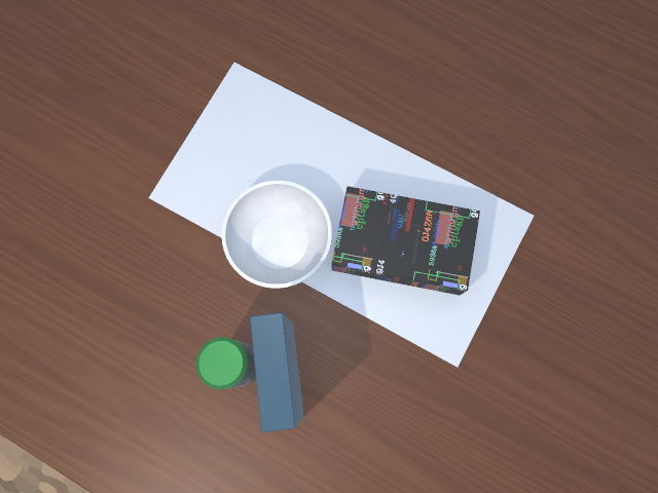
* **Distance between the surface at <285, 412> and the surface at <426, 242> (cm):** 26.8 centimeters
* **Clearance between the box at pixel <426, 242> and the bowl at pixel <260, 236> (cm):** 0.6 centimeters
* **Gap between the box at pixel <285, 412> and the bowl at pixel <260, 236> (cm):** 4.1 centimeters
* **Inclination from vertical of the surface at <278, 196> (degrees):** 34 deg
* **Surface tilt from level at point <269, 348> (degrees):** 0 deg
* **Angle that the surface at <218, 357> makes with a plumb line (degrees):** 90 deg
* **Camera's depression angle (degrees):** 78 deg
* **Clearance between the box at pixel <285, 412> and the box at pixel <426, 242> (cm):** 8.3 centimeters
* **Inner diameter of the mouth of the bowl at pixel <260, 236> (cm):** 12.4 centimeters
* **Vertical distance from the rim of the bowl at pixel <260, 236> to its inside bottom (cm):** 4.4 centimeters
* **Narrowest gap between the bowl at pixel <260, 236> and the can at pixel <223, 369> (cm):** 6.9 centimeters
